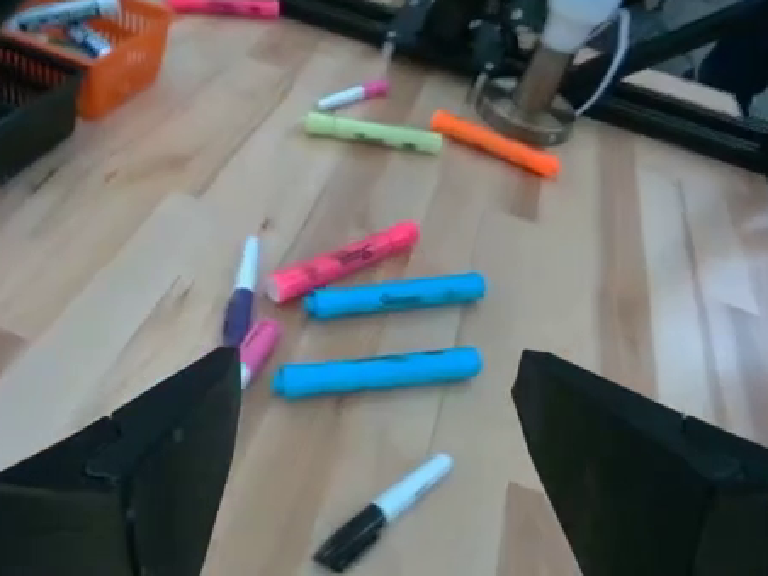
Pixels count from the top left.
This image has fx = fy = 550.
- For this frame, decide whether the end effector is aligned with the blue dry-erase marker at (417, 293) to within 2 inches. (yes/no)
- No
- For this frame, decide whether the end effector is aligned with the green marker at (405, 138) to within 1.5 inches. (yes/no)
- No
- Looking at the image, is the blue-and-white pen at (238, 308) situated on the gripper's left or right?
- Left
